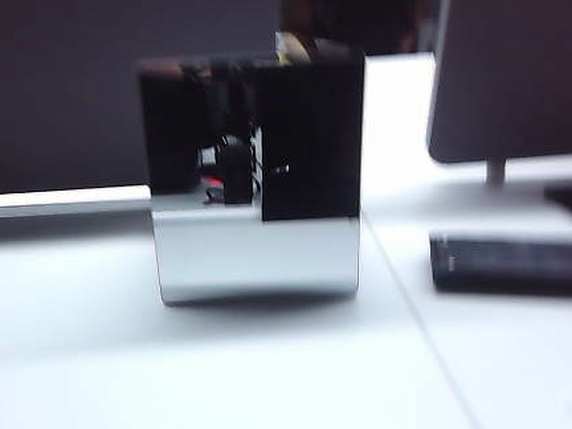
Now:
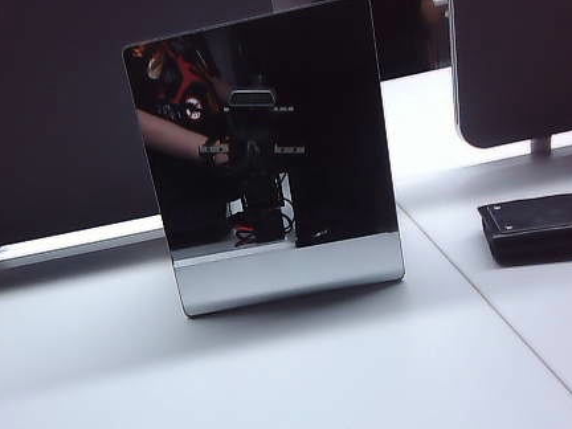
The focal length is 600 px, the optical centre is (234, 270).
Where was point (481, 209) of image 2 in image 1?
[431, 240]
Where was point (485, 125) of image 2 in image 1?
[453, 145]
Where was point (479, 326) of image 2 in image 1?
[412, 352]
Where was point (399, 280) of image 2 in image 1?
[352, 294]
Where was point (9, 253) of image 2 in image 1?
out of view
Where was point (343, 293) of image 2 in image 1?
[303, 300]
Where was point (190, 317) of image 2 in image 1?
[165, 303]
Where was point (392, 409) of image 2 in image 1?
[332, 421]
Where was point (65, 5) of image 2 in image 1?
out of view
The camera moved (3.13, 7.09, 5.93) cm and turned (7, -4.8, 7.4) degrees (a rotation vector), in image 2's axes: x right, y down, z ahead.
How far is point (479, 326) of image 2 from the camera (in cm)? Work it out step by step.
Match in image 1: (412, 352)
Lens distortion: small
With the camera's turn undone = (412, 352) rotated by (-7, 4.8, -7.4) degrees = (487, 403)
Shift in y = 403 − 326 = 77 px
Pixels from centre = 403 − 270 = 133 px
Depth = (focal length × move down − pixels from centre × move ahead) / shift = (600 × 7.09 − 133 × 5.93) / 77 = (4254 − 788.69) / 77 = 3465.31 / 77 = 45.0 cm
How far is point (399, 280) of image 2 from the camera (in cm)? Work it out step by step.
Match in image 1: (352, 294)
Lens distortion: small
With the camera's turn undone = (352, 294) rotated by (-7, 4.8, -7.4) degrees = (414, 350)
Shift in y = 350 − 280 = 70 px
Pixels from centre = 350 − 270 = 80 px
Depth = (focal length × move down − pixels from centre × move ahead) / shift = (600 × 7.09 − 80 × 5.93) / 70 = (4254 − 474.4) / 70 = 3779.6 / 70 = 54.0 cm
